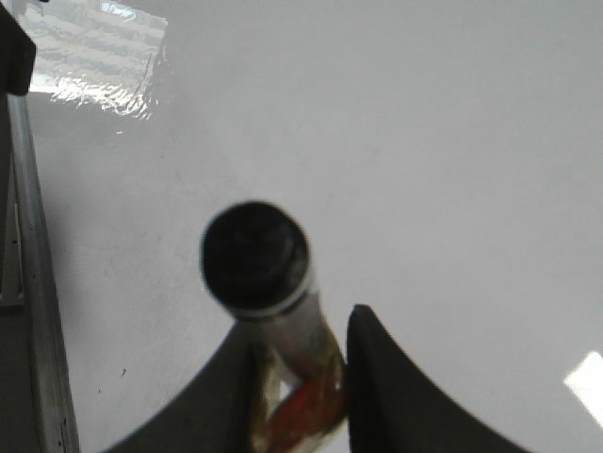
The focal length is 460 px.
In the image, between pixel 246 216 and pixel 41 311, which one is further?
pixel 41 311

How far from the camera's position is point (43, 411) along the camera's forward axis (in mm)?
273

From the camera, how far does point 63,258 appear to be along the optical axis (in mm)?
352

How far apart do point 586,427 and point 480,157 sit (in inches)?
6.33

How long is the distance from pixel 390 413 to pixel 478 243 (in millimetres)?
214

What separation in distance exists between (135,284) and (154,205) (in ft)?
0.224

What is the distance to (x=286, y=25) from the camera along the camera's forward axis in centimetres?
43.7

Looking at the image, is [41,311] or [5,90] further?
[41,311]

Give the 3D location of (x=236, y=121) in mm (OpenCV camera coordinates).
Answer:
(-58, -80, 388)

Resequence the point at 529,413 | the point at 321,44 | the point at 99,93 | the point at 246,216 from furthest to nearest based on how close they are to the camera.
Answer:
the point at 99,93
the point at 321,44
the point at 529,413
the point at 246,216

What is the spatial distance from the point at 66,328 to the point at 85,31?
0.394 meters

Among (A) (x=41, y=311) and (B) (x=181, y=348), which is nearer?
(B) (x=181, y=348)

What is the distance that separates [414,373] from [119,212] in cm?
32.7

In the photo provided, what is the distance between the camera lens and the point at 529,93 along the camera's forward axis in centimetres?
31.2

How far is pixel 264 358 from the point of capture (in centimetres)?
9.2

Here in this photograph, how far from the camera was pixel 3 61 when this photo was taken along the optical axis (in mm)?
160

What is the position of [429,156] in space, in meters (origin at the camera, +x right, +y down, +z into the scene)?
(0.083, -0.041, 0.310)

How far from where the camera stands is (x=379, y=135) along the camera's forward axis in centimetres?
33.3

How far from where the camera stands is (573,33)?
32.6 centimetres

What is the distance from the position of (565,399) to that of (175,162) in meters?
0.309

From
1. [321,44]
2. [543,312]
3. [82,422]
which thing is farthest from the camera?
[321,44]

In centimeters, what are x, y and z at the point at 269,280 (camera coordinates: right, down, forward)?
(-0.5, 0.9, 6.5)

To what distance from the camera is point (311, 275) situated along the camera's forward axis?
26.5 centimetres
